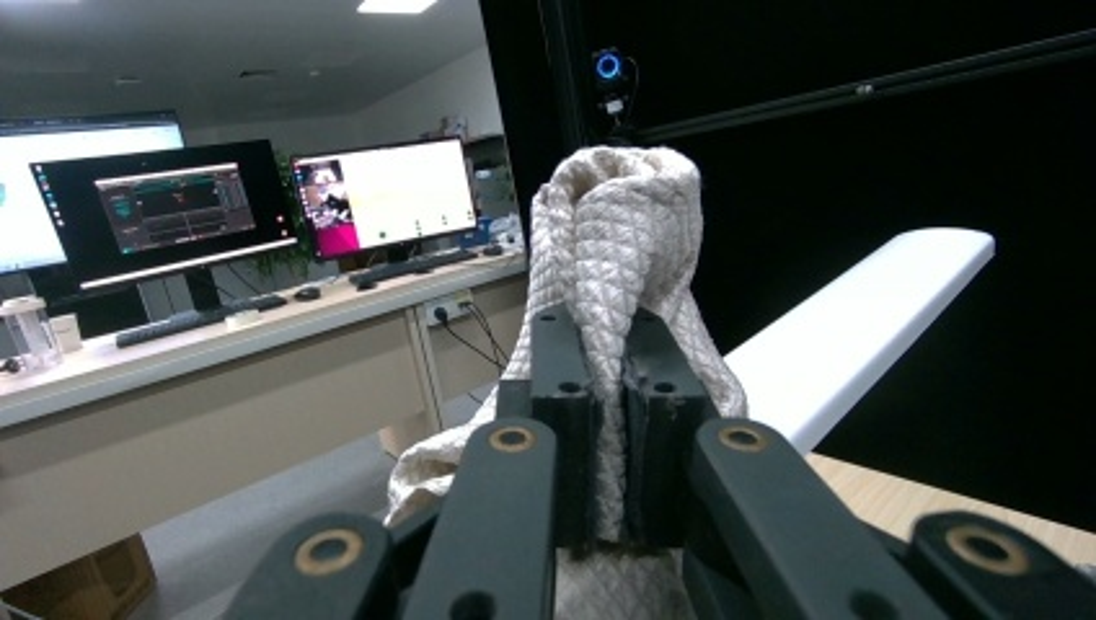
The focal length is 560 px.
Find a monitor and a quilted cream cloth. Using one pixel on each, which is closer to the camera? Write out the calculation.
Monitor: pixel (381, 195), depth: about 197.3 cm
Quilted cream cloth: pixel (598, 236), depth: about 10.0 cm
Comparison: 10.0 < 197.3
Closer to the camera: quilted cream cloth
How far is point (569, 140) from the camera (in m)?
1.557
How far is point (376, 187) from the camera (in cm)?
196.3
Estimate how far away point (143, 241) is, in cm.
161.4
